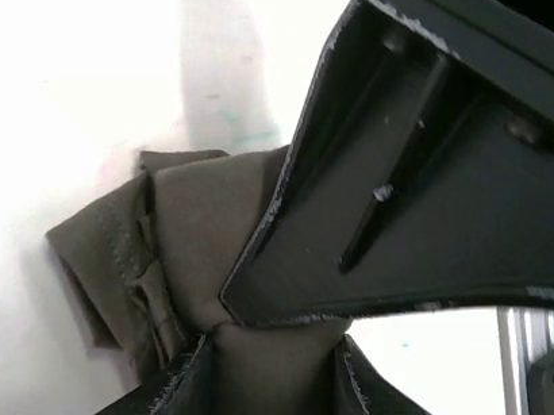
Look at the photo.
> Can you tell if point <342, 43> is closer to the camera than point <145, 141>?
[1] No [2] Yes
[2]
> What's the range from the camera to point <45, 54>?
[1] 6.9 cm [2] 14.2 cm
[2]
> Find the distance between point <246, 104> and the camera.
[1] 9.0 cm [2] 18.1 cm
[2]
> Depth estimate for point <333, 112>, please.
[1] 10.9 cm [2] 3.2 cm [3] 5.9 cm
[1]
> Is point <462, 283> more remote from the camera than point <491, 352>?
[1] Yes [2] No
[2]
